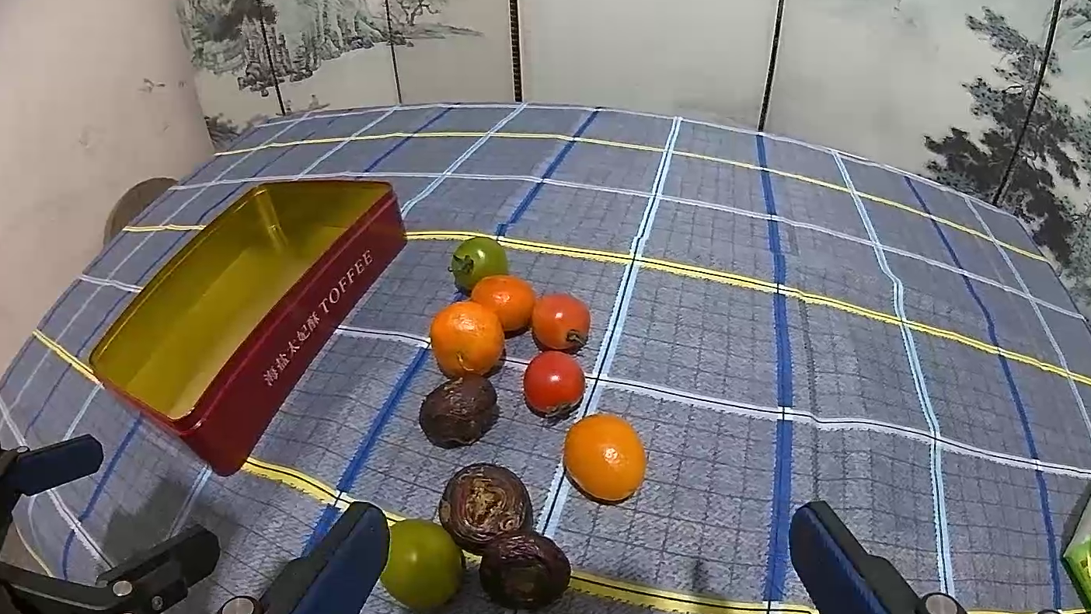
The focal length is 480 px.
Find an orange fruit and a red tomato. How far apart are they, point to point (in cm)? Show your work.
Orange fruit: pixel (602, 455), depth ≈ 19.8 cm
Red tomato: pixel (555, 377), depth ≈ 23.0 cm
Offset across the image ≈ 3.9 cm
Depth offset = 23.0 - 19.8 = 3.2 cm
Straight-line distance = √(offset across the image² + depth offset²) = √(3.9² + 3.2²) = 5.0 cm
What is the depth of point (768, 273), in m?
0.324
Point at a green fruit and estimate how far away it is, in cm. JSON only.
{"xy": [421, 577], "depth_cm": 15.9}
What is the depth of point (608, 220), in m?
0.370
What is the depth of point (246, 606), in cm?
6.1
